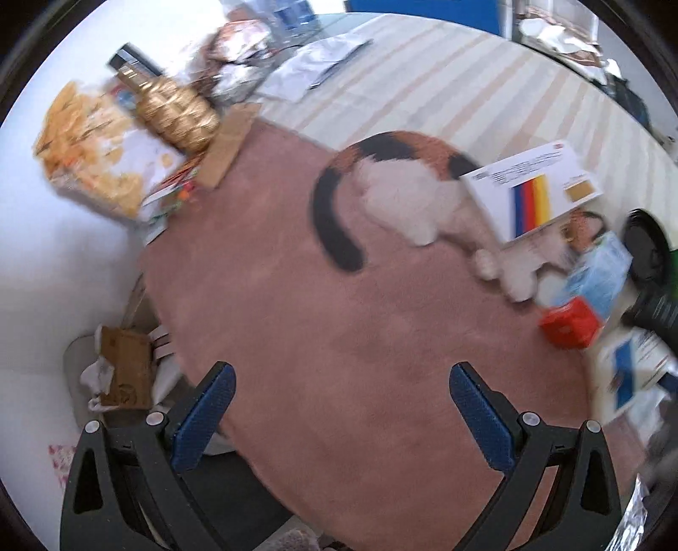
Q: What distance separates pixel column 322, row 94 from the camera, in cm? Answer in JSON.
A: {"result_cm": 28.0}
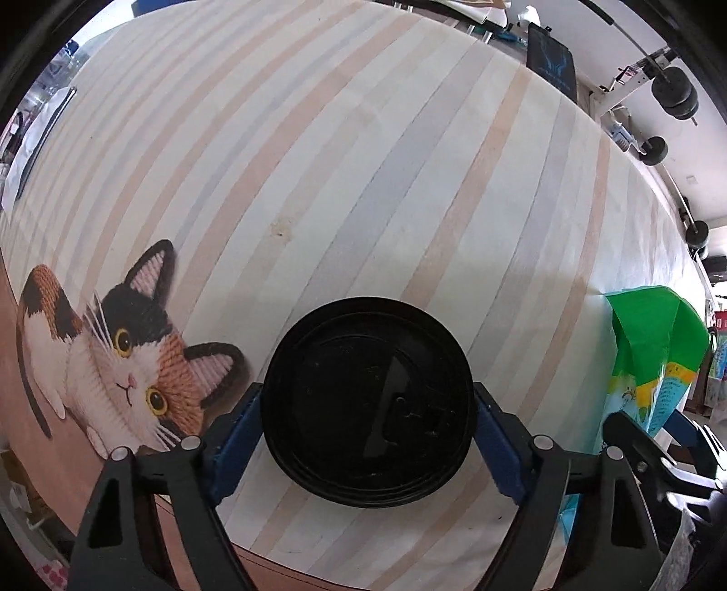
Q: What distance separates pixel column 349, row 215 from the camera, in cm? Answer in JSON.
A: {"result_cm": 14.1}
